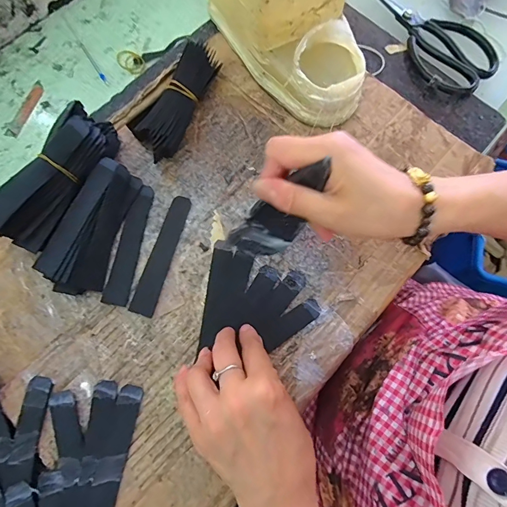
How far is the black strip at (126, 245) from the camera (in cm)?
33.0
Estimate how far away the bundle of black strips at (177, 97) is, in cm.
35.8
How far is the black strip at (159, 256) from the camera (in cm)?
32.9
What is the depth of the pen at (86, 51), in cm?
42.8
